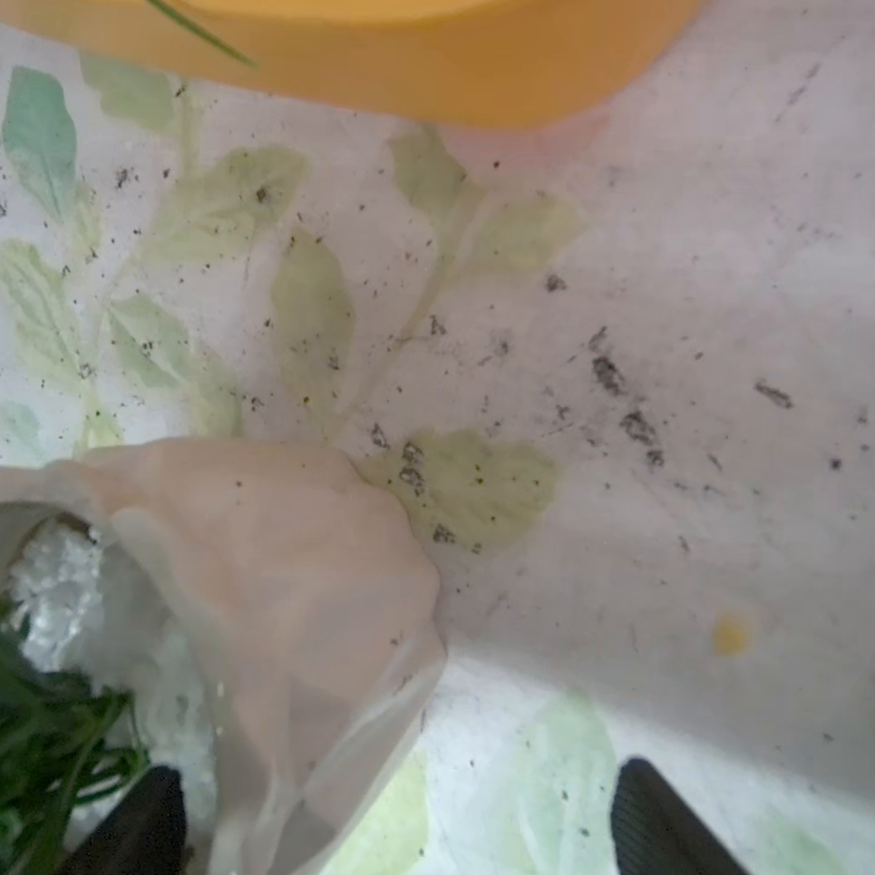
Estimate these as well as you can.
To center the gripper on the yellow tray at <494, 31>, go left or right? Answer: right
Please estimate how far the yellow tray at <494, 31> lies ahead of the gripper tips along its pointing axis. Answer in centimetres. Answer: 5cm
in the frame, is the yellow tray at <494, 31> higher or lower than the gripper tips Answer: higher
